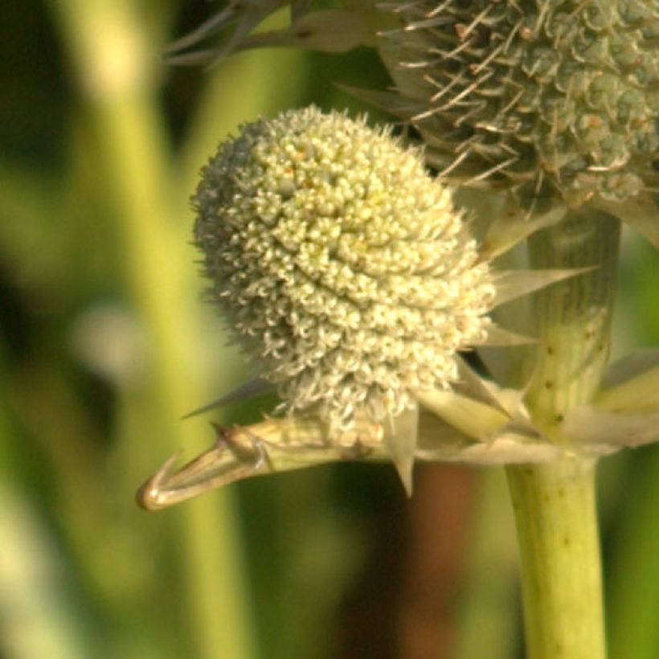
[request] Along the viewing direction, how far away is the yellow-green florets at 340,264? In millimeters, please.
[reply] About 127 millimeters
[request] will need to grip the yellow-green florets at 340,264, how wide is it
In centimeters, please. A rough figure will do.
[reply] About 2 centimeters
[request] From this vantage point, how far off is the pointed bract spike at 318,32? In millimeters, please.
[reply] About 142 millimeters
